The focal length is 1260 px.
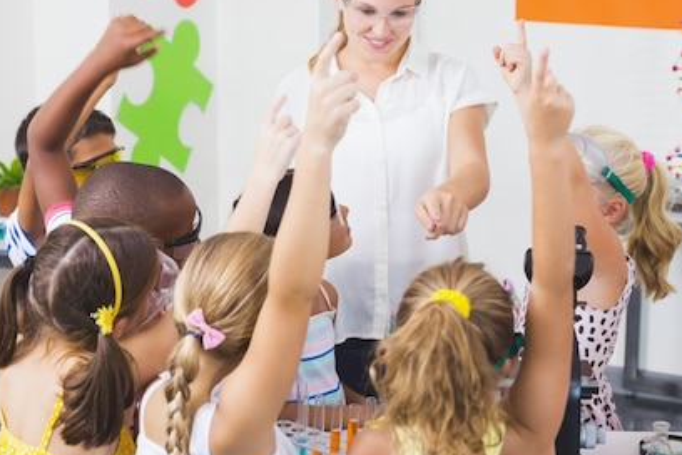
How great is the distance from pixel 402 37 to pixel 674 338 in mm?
2536

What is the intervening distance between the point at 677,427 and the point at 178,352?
2.91 m

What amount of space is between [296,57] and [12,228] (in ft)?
7.14

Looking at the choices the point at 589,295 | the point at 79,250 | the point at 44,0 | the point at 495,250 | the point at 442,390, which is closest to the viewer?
the point at 442,390

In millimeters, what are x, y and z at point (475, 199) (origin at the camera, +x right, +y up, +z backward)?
(243, 50, -2274)

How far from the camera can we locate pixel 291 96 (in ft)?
8.24

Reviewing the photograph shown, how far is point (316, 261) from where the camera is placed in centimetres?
152

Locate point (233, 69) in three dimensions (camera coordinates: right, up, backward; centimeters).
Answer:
(-39, 57, -459)

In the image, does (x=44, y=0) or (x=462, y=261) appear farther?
(x=44, y=0)

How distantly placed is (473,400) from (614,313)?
39.7 inches

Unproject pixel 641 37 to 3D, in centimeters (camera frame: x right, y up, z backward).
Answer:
(105, 67, -439)

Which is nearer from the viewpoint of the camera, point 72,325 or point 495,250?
point 72,325

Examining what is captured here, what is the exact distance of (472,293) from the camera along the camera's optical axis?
4.99ft

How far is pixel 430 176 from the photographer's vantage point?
2.47 metres

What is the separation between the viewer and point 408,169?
246 cm

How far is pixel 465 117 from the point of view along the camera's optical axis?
2451 mm

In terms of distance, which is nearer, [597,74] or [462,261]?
[462,261]

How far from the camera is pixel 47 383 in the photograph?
73.0 inches

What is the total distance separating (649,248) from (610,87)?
1.87m

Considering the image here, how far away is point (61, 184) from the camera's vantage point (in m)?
2.14

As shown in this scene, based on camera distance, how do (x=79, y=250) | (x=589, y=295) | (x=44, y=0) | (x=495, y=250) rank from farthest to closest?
(x=495, y=250), (x=44, y=0), (x=589, y=295), (x=79, y=250)

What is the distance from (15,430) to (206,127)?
277 centimetres

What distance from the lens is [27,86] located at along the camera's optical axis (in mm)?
4062
